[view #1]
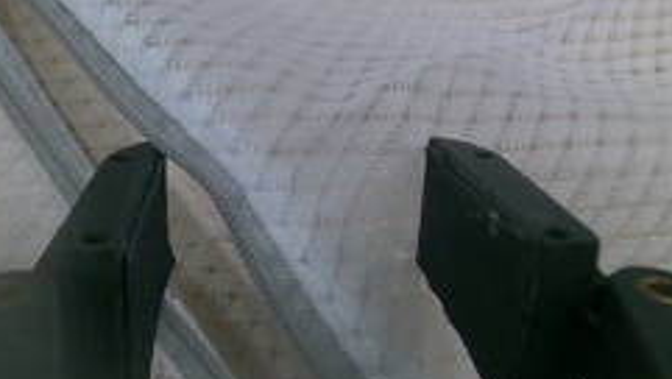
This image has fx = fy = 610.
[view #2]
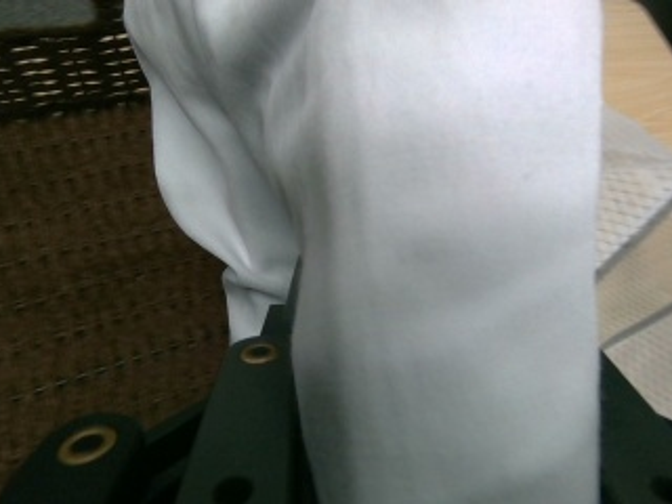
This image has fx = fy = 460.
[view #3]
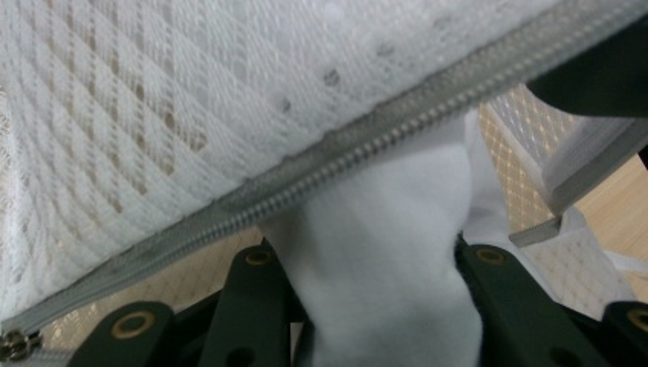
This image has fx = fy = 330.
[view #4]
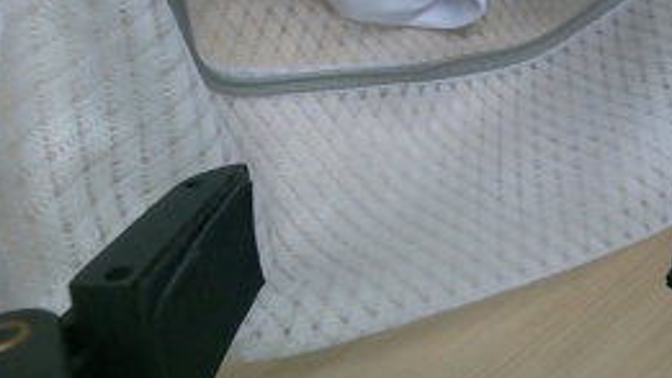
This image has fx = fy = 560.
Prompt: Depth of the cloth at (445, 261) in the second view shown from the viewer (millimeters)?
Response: roughly 51 mm

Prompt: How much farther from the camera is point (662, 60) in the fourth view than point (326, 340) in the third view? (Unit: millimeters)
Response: 110 mm

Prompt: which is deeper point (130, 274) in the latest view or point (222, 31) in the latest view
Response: point (222, 31) in the latest view

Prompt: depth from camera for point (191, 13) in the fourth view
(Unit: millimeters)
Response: roughly 173 mm

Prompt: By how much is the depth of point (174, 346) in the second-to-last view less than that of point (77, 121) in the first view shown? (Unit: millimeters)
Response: 61 mm

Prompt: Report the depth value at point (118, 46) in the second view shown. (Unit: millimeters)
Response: roughly 286 mm

